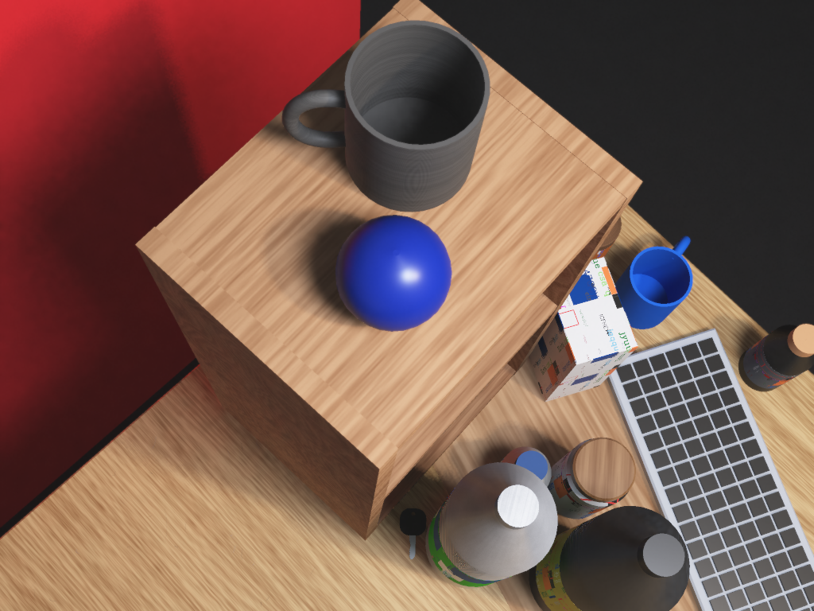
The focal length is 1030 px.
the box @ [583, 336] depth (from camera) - 37.0 inches
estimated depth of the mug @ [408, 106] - 25.9 inches
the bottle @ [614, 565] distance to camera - 30.4 inches
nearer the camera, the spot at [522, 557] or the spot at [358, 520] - the spot at [522, 557]
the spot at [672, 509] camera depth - 40.9 inches
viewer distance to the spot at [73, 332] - 56.7 inches
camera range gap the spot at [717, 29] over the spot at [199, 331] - 59.3 inches
